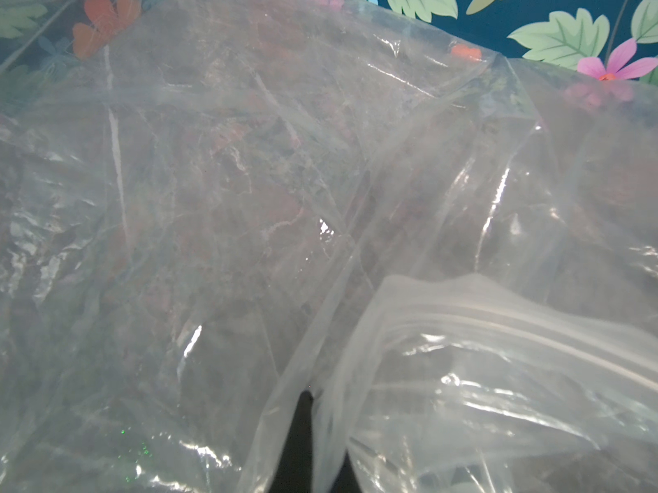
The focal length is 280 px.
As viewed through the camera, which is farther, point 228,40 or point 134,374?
point 228,40

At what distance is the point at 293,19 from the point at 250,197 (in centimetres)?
21.1

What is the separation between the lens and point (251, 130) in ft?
0.712

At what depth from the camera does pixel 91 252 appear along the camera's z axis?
0.554ft

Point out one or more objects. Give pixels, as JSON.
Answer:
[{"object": "zip strip", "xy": [578, 333]}]

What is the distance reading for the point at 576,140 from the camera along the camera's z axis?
25.4cm

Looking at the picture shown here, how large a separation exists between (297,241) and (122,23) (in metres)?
0.277

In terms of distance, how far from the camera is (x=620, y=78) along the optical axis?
26.4 cm

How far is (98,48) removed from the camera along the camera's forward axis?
24.3 cm

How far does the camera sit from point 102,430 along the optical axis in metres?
0.136

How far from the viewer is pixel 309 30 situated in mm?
280

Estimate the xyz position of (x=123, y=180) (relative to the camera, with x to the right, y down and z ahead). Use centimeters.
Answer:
(-14.4, -4.4, 19.0)

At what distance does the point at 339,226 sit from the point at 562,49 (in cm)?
28.4

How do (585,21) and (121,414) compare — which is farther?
(585,21)

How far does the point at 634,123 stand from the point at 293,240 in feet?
1.164

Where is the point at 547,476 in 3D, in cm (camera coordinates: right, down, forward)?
(10.6, 10.4, 13.5)

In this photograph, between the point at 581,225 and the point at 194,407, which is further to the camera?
the point at 581,225

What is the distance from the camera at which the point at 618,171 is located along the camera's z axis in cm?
24.1
